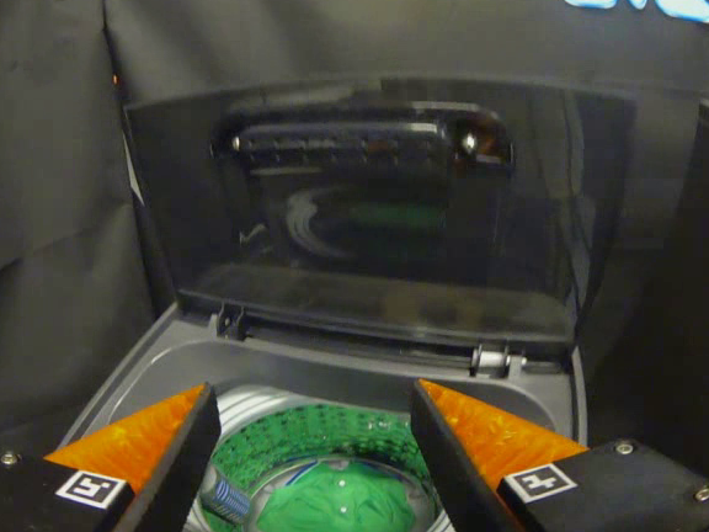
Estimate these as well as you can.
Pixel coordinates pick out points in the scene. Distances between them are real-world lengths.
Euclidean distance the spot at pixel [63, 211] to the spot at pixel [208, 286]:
16.2 in
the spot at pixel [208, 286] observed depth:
16.1 in
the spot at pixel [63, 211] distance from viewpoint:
22.5 in
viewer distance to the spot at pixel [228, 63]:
24.5 in
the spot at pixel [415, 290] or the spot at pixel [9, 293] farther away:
The spot at pixel [9, 293]
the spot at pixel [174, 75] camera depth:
24.2 in
